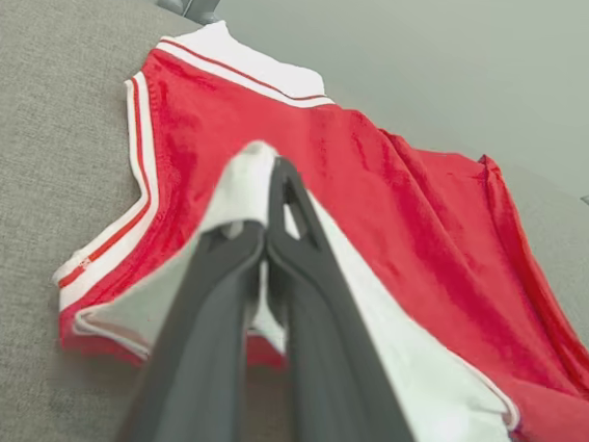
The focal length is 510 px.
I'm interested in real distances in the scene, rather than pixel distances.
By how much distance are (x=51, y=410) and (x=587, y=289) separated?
501 mm

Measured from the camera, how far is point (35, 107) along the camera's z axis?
0.874 feet

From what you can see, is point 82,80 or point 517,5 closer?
point 82,80

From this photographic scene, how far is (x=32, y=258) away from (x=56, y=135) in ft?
0.25

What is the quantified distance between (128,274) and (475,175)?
365mm

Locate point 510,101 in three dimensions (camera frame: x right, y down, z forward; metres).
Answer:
(0.397, -0.221, 0.944)

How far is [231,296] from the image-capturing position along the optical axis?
7.5 centimetres

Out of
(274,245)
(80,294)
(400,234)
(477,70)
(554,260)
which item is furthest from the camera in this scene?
(477,70)

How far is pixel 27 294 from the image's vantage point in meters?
0.21

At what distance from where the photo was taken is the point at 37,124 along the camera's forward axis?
0.26 metres

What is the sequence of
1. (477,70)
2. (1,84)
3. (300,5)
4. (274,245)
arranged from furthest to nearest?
(477,70) → (300,5) → (1,84) → (274,245)

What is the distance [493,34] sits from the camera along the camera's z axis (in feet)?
2.71

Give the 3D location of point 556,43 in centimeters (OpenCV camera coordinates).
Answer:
(44.2, -30.0, 85.3)

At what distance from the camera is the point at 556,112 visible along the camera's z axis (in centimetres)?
97.9

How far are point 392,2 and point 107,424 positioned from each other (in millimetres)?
724

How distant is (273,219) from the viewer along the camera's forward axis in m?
0.09

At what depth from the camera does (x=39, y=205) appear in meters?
0.24

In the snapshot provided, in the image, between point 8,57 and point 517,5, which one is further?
point 517,5

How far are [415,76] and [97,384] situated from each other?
786 millimetres

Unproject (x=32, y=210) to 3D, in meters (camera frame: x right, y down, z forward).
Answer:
(-0.124, -0.004, 0.233)

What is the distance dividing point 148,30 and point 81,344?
0.26 m

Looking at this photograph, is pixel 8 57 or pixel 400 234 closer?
pixel 8 57

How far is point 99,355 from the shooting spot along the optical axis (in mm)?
219
